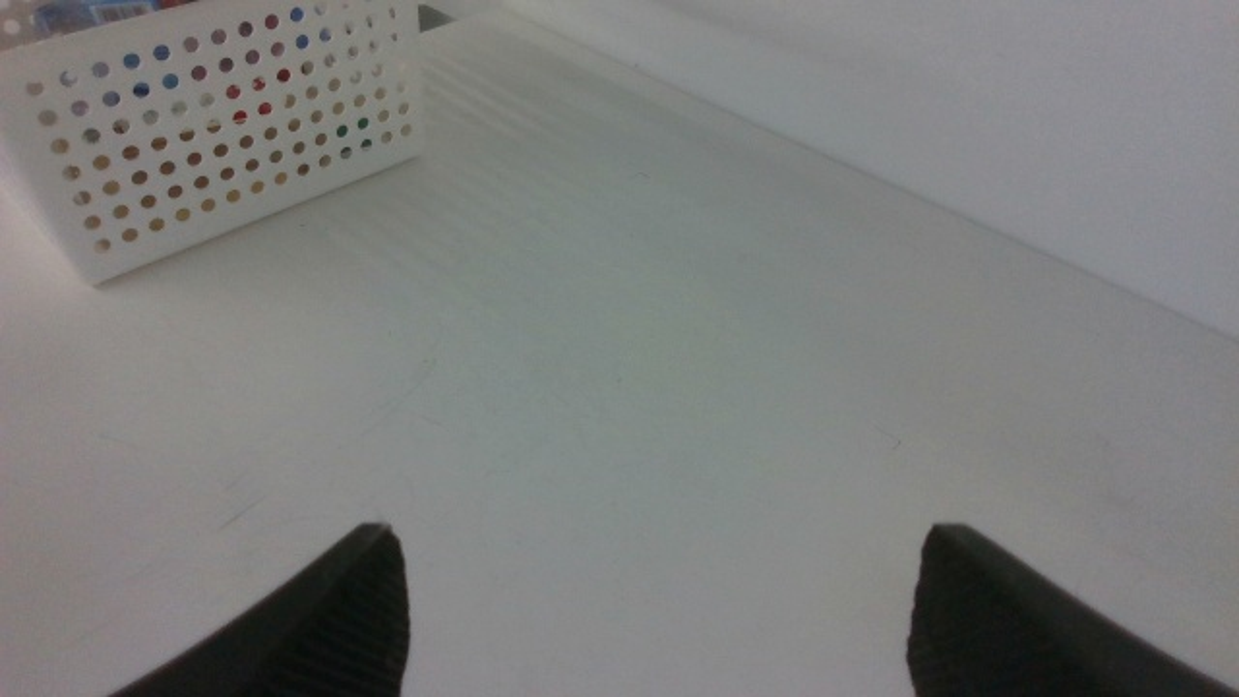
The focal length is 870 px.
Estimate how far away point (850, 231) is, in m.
0.59
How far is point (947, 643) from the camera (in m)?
0.11
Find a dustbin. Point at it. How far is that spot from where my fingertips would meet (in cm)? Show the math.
Where the fingertips would meet: at (668, 580), depth ≈ 11.9 cm
Dustbin: at (213, 134), depth ≈ 52.1 cm
Ahead = object depth - fingertip depth = 52.1 - 11.9 = 40.2 cm
Right of the fingertips ≈ -24.7 cm
Down from the fingertips ≈ -15.7 cm
Total distance = sqrt(ahead^2 + right^2 + down^2) = sqrt(40.2^2 + (-24.7)^2 + (-15.7)^2) = 49.7 cm
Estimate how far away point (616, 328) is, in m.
0.52
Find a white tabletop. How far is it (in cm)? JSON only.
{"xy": [659, 388], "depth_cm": 48.1}
